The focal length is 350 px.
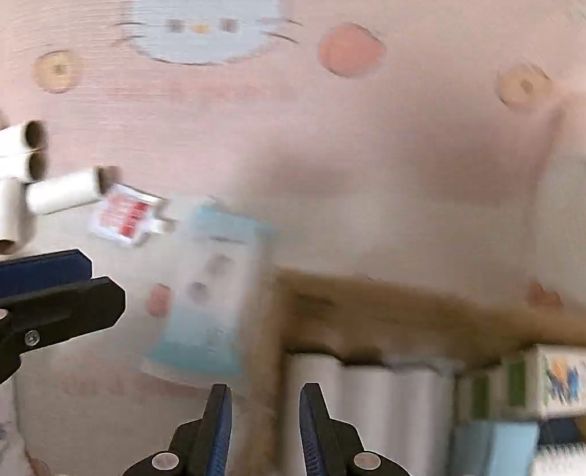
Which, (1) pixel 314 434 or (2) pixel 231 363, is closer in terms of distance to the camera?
(1) pixel 314 434

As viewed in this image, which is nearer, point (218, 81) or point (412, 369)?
point (412, 369)

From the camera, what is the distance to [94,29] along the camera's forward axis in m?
0.300

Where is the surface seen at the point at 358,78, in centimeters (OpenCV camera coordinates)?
(7.7, -18.5, 37.3)

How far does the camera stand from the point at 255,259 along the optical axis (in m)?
0.334

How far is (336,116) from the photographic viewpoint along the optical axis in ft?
1.177

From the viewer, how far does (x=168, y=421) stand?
275mm

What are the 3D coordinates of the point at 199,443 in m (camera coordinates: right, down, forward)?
(-0.023, 0.050, 0.074)

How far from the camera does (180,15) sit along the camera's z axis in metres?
0.330

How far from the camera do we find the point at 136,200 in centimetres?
36.5

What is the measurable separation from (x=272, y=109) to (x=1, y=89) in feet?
1.048

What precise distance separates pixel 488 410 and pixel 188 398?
0.875ft

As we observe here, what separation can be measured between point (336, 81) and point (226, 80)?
0.120 metres

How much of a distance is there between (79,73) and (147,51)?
80 mm

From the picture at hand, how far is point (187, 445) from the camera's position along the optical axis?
0.075m

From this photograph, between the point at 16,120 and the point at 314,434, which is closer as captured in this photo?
the point at 314,434

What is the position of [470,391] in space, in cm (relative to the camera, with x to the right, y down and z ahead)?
(15.8, 12.5, 25.7)

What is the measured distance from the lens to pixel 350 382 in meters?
0.241

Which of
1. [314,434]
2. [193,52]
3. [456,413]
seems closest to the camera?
[314,434]

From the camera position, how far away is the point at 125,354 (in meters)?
0.298

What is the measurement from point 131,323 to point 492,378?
1.109 ft

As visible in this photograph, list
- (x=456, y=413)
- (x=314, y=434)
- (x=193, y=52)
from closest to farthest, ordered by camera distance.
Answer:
(x=314, y=434) → (x=456, y=413) → (x=193, y=52)

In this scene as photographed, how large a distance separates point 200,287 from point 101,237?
13.6 cm
